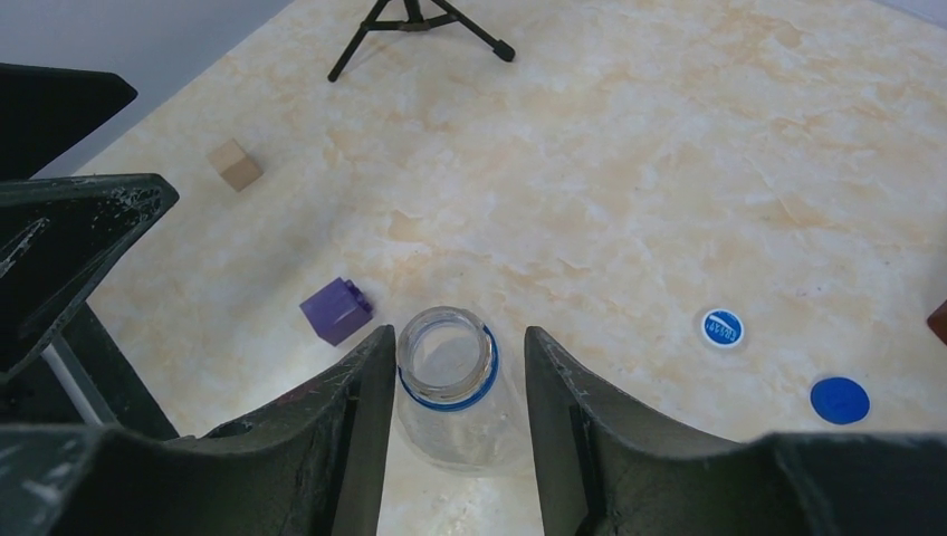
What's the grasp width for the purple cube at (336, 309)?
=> approximately 1.7 inches
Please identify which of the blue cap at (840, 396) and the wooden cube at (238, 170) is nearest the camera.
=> the blue cap
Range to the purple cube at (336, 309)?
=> approximately 14.3 inches
